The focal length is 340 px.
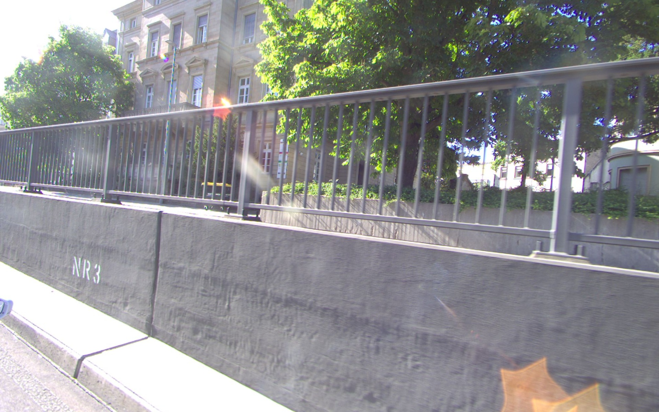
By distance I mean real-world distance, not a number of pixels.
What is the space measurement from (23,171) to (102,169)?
2586mm

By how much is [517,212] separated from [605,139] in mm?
5558

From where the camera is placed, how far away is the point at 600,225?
175cm

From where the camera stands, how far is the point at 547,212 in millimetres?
6504

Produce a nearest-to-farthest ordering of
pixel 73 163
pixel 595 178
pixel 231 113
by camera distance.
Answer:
pixel 231 113 < pixel 73 163 < pixel 595 178

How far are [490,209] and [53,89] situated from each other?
28.5 metres

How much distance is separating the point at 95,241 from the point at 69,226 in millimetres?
643

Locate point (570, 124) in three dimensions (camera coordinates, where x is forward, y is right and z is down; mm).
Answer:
(1823, 1292, -472)

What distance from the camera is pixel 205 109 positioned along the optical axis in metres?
3.26

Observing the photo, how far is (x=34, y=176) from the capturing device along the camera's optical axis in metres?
5.44

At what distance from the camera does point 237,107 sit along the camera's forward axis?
307 centimetres

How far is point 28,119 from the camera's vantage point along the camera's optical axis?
79.3ft

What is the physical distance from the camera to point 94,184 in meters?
4.39

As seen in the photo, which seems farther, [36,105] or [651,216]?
[36,105]

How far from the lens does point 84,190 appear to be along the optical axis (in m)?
4.50

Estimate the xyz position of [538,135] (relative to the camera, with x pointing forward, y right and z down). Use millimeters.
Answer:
(1884, 1154, -428)

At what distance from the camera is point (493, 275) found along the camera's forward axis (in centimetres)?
522

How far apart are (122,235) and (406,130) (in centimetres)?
289

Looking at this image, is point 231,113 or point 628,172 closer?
point 231,113

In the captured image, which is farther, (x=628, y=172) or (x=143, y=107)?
(x=143, y=107)

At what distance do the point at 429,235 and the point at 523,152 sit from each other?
3.38 metres

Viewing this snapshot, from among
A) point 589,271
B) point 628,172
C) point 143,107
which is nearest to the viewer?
point 589,271

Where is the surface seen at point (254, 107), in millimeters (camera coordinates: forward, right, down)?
(2947, -665, -897)
